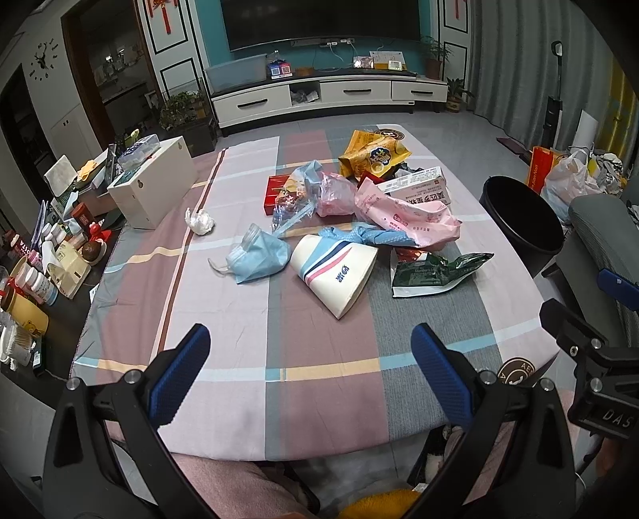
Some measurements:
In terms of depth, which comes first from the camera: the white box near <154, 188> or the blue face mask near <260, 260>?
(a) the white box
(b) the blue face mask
b
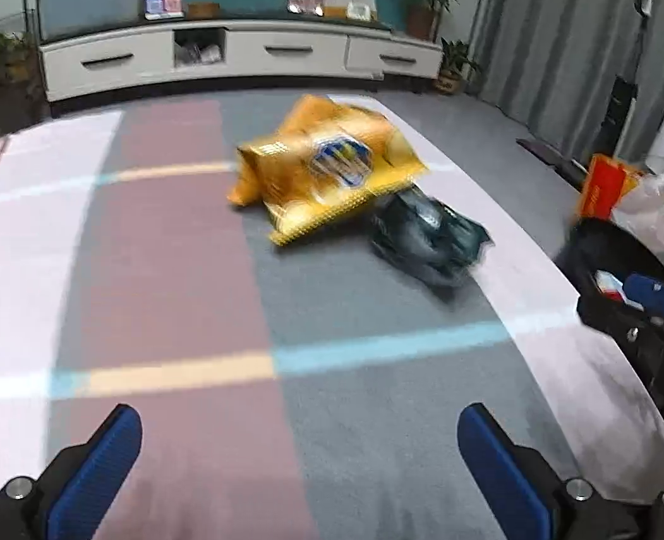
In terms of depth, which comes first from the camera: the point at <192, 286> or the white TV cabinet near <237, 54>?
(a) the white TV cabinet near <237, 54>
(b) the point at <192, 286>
b
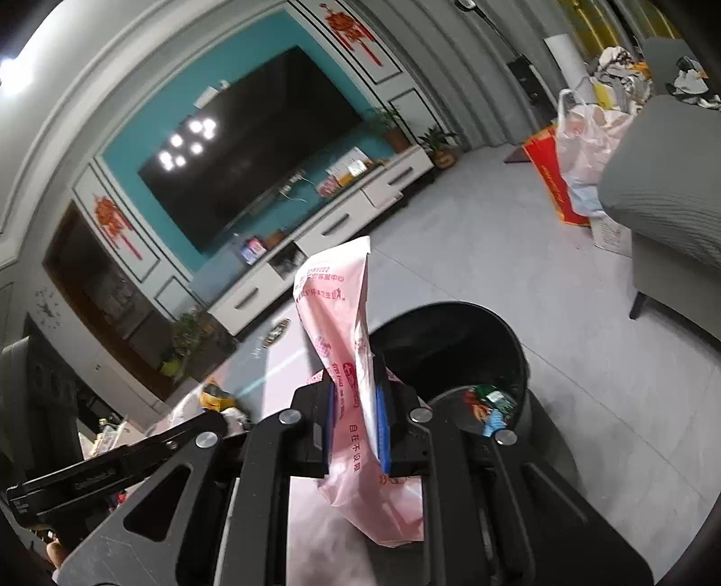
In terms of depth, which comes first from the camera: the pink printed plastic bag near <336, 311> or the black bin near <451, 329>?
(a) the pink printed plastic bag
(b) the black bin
a
